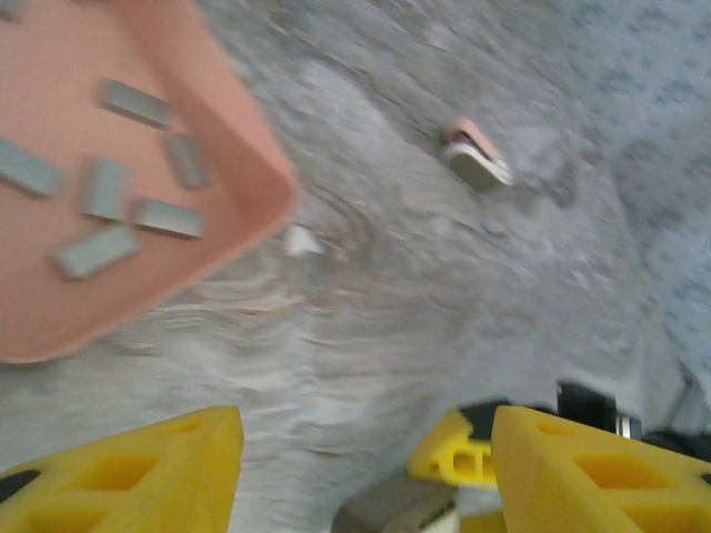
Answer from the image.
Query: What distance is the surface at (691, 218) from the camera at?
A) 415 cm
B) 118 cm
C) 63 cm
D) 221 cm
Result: C) 63 cm
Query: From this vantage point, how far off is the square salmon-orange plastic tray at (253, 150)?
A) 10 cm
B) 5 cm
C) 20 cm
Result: C) 20 cm
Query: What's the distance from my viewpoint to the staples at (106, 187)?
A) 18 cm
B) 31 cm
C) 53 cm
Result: A) 18 cm
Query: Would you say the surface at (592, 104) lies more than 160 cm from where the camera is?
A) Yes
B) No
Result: B) No
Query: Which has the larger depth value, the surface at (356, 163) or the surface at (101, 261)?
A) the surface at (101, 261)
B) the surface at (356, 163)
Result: B) the surface at (356, 163)
